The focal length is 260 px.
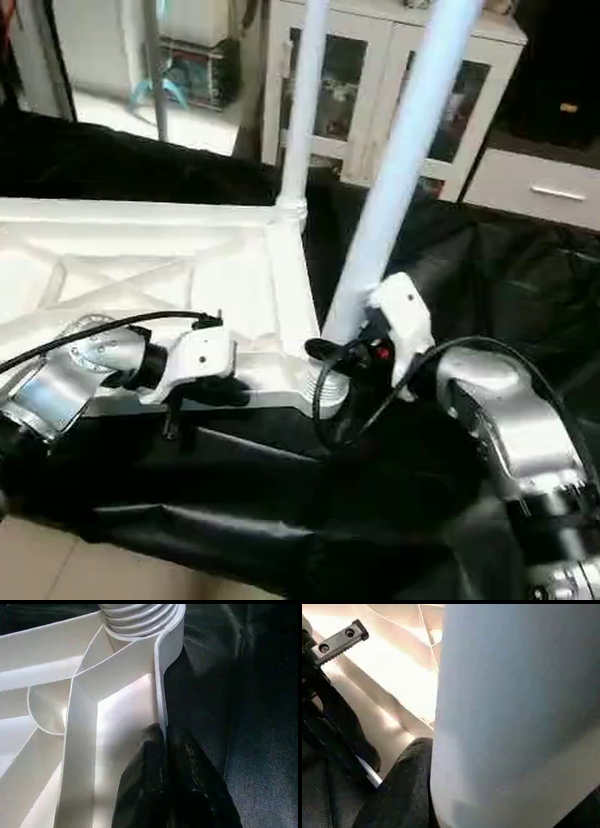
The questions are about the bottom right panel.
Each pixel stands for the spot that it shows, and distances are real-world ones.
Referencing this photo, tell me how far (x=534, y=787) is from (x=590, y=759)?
0.01 m

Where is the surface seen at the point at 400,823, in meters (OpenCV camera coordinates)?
(-0.012, 0.026, 0.061)

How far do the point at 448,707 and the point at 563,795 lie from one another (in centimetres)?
3.4

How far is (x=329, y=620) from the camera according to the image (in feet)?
1.30

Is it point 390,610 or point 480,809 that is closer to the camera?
point 480,809

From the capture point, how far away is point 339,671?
13.16 inches

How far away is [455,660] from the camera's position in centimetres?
5.2

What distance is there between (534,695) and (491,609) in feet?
0.05

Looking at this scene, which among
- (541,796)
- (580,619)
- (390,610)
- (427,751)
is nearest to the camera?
(580,619)

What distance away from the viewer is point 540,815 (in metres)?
0.06

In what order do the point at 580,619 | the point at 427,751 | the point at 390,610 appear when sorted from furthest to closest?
the point at 390,610 → the point at 427,751 → the point at 580,619

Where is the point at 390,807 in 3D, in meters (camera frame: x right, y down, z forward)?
(-0.016, 0.023, 0.066)

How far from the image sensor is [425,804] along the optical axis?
7.3 centimetres

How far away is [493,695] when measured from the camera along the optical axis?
1.90 inches

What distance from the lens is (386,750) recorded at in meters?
0.26

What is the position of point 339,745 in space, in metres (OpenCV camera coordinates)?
(-0.082, 0.022, 0.194)

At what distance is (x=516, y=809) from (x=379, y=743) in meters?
0.22

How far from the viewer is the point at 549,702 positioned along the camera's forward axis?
44mm

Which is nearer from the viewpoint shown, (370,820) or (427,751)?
(370,820)

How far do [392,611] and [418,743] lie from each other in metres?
0.35

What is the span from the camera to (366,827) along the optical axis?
6.0cm

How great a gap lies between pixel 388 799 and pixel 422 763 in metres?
0.02
